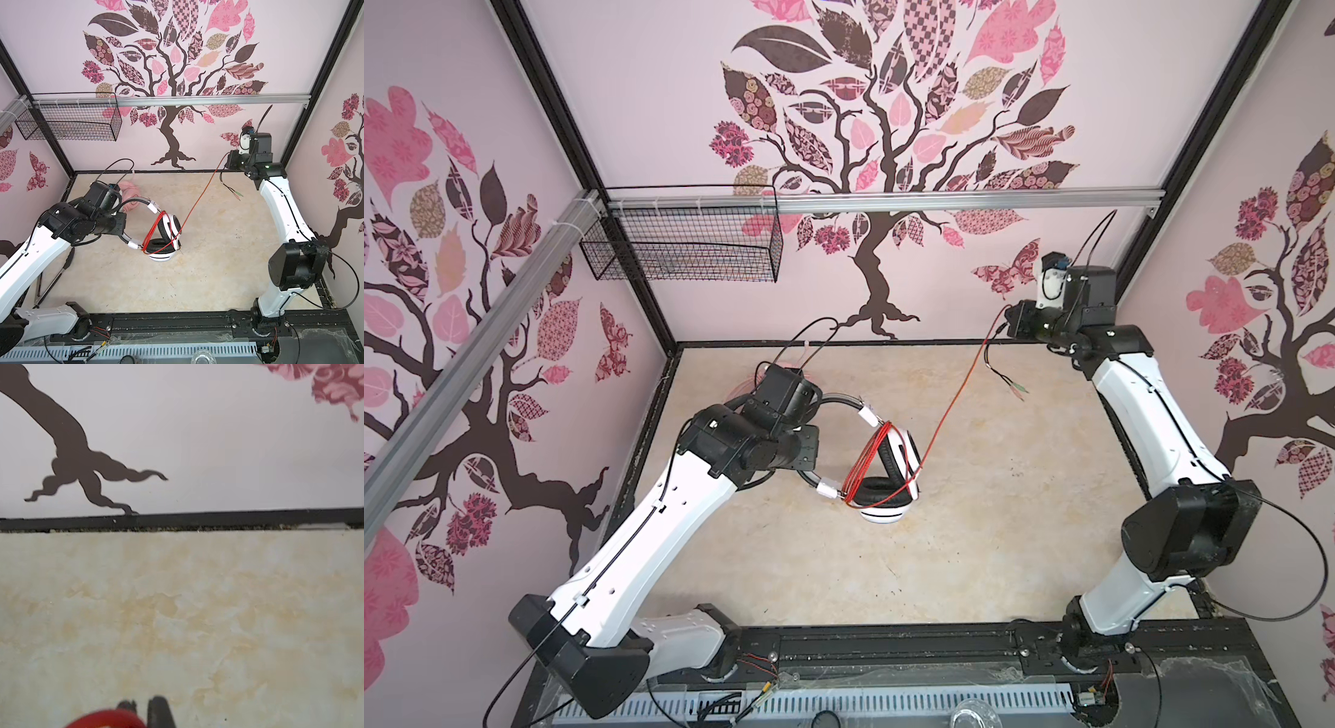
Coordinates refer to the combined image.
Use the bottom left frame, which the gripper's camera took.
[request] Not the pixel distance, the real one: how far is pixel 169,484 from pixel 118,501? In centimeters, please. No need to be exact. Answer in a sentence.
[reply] From pixel 169,484 to pixel 118,501 it is 9 cm.
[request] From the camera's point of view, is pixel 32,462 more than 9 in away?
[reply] Yes
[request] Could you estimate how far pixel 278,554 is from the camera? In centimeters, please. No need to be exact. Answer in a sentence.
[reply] From the lens, pixel 278,554 is about 47 cm away.
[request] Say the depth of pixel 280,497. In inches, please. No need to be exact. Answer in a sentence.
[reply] Pixel 280,497 has a depth from the camera of 20 in.
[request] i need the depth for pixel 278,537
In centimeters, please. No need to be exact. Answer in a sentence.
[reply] Along the camera's viewing axis, pixel 278,537 is 48 cm out.
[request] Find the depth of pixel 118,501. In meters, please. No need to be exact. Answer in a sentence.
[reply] Pixel 118,501 appears at a camera distance of 0.55 m.
